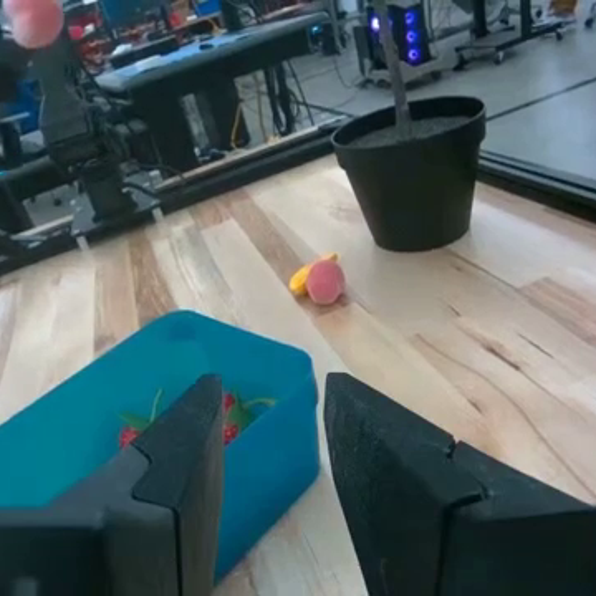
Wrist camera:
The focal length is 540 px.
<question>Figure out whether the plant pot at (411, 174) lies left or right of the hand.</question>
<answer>Right!</answer>
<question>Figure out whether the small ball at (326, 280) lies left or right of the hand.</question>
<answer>Right!</answer>
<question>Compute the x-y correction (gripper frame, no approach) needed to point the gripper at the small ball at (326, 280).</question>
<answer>Move the gripper 6.9 centimetres to the right and 7.7 centimetres down.</answer>
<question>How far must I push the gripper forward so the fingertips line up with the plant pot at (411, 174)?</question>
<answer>That'd be 32.1 centimetres.</answer>
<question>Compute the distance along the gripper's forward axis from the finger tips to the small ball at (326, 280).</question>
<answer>Close to 30.2 centimetres.</answer>
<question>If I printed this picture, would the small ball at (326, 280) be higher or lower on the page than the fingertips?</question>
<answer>The small ball at (326, 280) is higher in the picture.</answer>
